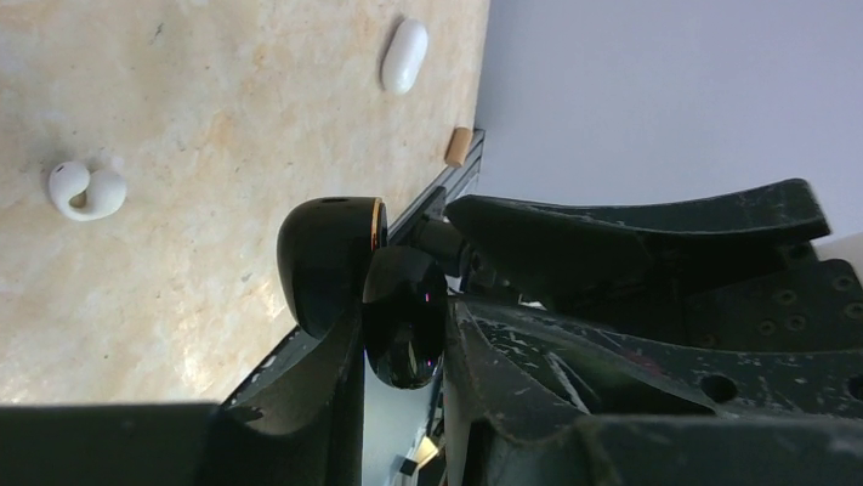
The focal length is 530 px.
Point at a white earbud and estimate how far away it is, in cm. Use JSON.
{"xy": [104, 185], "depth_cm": 20.5}
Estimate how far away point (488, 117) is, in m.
0.855
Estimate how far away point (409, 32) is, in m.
0.439
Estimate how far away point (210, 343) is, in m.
0.316
